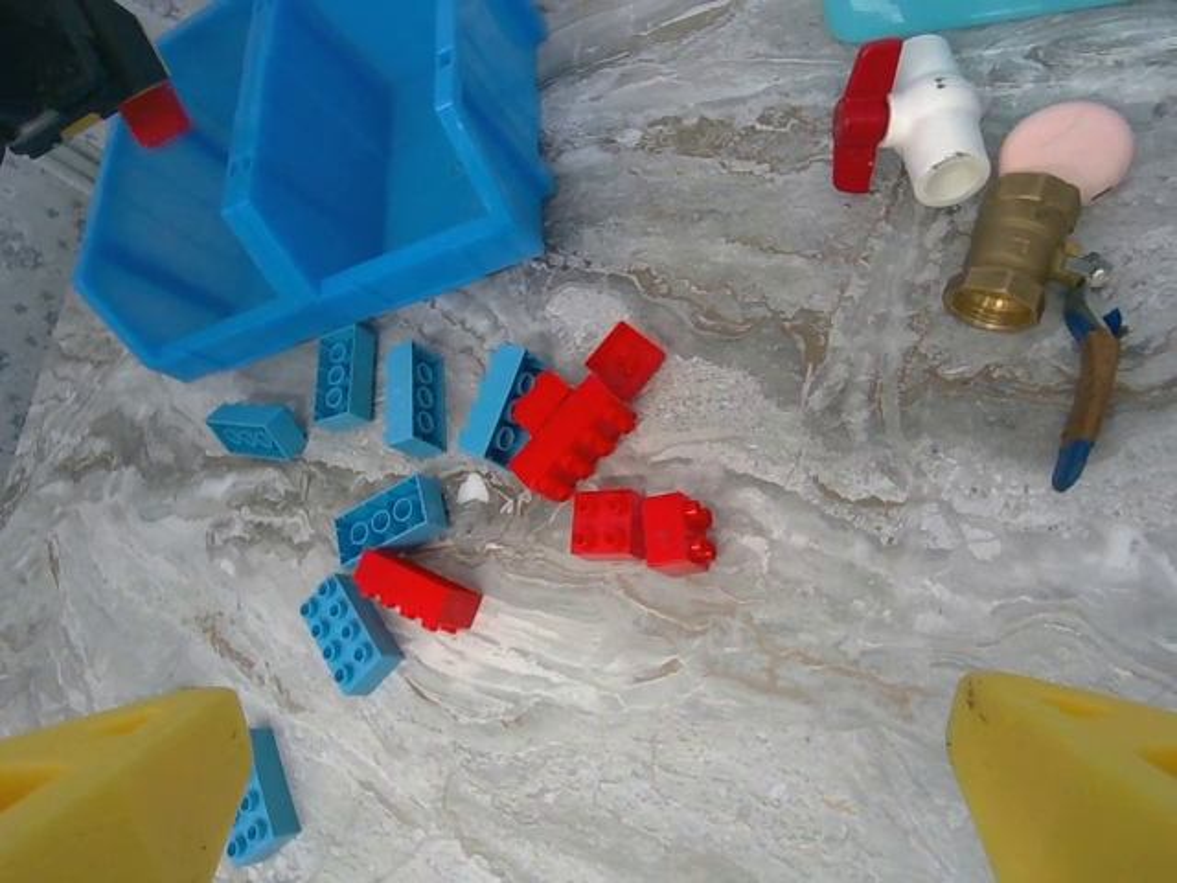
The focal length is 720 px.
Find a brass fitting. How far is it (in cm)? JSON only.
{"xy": [1027, 216], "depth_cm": 28.6}
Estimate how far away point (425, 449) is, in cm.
42.0
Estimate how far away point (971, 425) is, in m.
0.303
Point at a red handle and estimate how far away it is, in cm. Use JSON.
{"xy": [865, 109], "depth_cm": 32.3}
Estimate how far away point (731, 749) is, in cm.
30.7
